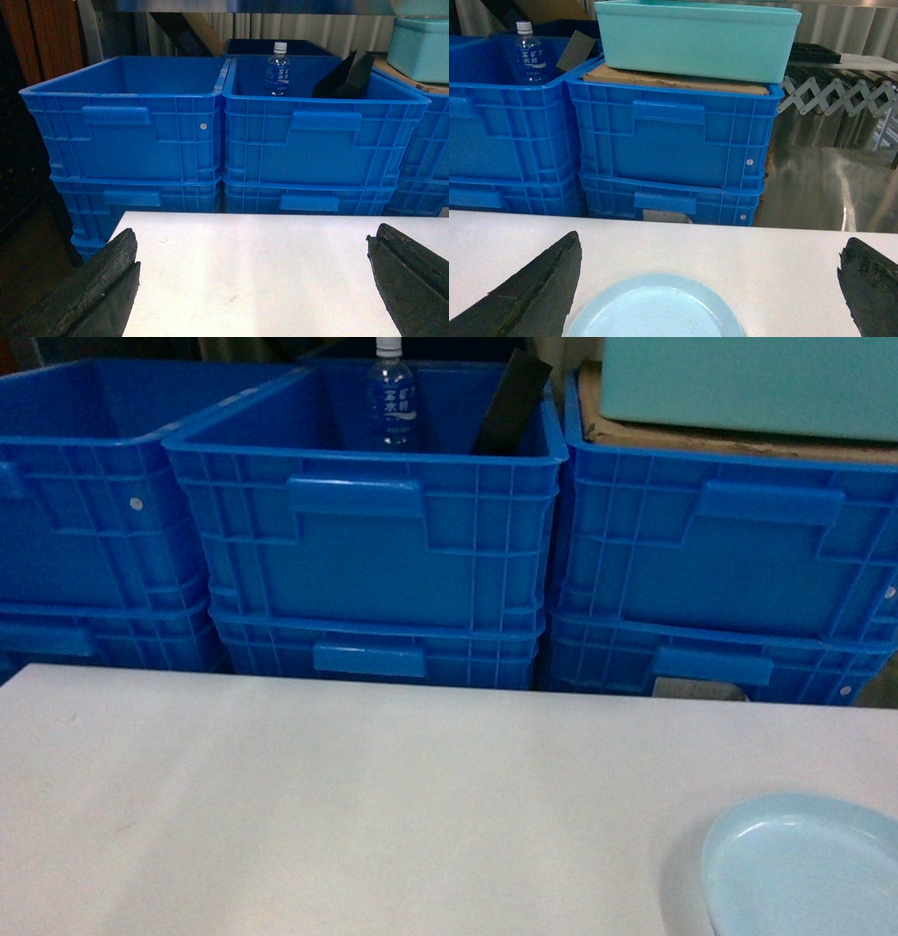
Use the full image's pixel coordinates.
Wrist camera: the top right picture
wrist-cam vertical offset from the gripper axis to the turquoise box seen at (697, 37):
0.9 centimeters up
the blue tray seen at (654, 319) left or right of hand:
Left
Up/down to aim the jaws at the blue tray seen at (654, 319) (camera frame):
Down
